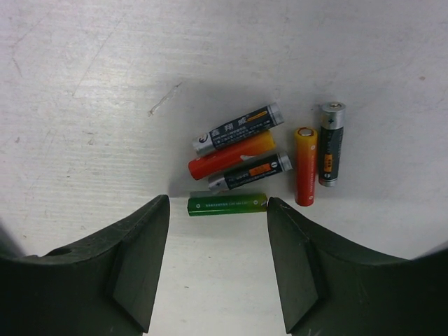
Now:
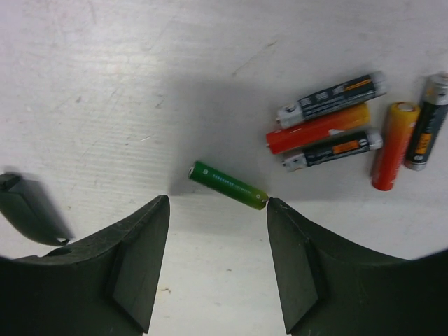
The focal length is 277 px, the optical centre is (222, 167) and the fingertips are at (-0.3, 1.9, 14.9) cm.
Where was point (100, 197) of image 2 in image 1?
[52, 226]
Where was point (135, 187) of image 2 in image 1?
[83, 215]
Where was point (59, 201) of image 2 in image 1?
[14, 232]
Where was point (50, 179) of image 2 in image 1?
[3, 212]
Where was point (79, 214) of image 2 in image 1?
[35, 242]
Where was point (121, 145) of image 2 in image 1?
[63, 178]
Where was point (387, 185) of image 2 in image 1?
[307, 201]
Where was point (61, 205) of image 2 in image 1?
[17, 235]
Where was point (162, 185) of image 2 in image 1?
[107, 212]
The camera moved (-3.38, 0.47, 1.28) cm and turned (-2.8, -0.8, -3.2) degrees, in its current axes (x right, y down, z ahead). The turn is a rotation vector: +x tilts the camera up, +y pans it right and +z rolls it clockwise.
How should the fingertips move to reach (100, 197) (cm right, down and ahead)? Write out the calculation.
In image 1: (52, 226)
Lens distortion: small
Without the rotation = (52, 226) rotated by (2.8, 0.8, 3.2) degrees = (56, 202)
Shift in x = 56 - 100 = -44 px
Pixels from centre = 56 - 222 = -166 px
Depth = (focal length × move right - pixels from centre × move ahead) / shift = (277 × (-3.38) - (-166) × 1.28) / (-44) = (-936.26 - (-212.48)) / (-44) = -723.78 / (-44) = 16.4 cm
Right of the camera = (x - centre x) × depth / focal length = (100 - 222) × 16.4 / 277 = -7.2 cm
Down from the camera = (y - centre y) × depth / focal length = (197 - 167) × 16.4 / 277 = 1.8 cm
From the fingertips = (right, down, depth) - fingertips = (-7.2, 1.8, 16.4) - (-0.3, 1.9, 14.9) = (-6.9, -0.1, 1.5) cm
Between the fingers? no
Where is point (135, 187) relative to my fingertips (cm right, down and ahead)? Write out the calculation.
In image 1: (83, 215)
Lens distortion: small
Without the rotation = (83, 215) rotated by (2.8, 0.8, 3.2) degrees = (87, 193)
Shift in x = 87 - 135 = -48 px
Pixels from centre = 87 - 222 = -135 px
Depth = (focal length × move right - pixels from centre × move ahead) / shift = (277 × (-3.38) - (-135) × 1.28) / (-48) = (-936.26 - (-172.8)) / (-48) = -763.46 / (-48) = 15.9 cm
Right of the camera = (x - centre x) × depth / focal length = (135 - 222) × 15.9 / 277 = -5.0 cm
Down from the camera = (y - centre y) × depth / focal length = (187 - 167) × 15.9 / 277 = 1.1 cm
From the fingertips = (right, down, depth) - fingertips = (-5.0, 1.1, 15.9) - (-0.3, 1.9, 14.9) = (-4.7, -0.8, 1.0) cm
Between the fingers? maybe
